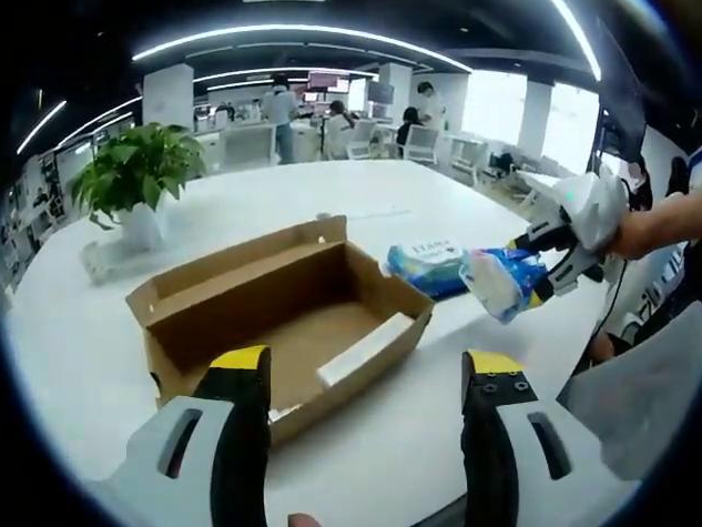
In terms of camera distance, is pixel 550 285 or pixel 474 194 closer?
pixel 550 285

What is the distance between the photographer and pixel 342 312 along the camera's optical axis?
33.6 centimetres

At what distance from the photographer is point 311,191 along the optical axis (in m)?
0.72

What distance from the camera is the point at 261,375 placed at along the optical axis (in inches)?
3.44

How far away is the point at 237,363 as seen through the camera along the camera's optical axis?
91 mm

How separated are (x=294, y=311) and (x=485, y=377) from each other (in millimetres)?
274

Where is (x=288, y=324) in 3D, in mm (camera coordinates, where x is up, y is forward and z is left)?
(-85, 311, 86)

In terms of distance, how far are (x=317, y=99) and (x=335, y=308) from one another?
3867 millimetres

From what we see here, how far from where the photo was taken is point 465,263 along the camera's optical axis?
26.8 centimetres

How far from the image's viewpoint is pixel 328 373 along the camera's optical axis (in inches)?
7.84

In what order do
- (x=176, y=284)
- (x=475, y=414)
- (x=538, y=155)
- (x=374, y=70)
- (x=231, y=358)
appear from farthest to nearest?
1. (x=374, y=70)
2. (x=538, y=155)
3. (x=176, y=284)
4. (x=231, y=358)
5. (x=475, y=414)

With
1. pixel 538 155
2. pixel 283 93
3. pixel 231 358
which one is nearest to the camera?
pixel 231 358

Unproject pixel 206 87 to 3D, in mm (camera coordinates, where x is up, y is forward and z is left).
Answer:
(4293, 3747, 3664)

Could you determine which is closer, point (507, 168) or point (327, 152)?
point (327, 152)

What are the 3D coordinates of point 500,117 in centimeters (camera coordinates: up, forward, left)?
(324.1, 368.8, -331.5)

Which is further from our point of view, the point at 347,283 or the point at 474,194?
the point at 474,194

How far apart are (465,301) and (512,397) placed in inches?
13.14

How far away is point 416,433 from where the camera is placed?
200mm

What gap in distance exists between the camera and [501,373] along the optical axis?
78mm

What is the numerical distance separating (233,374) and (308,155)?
3.32 metres

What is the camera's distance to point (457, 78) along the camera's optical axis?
4114 millimetres

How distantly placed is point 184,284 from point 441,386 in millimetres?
412

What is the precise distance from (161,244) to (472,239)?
79.2 cm
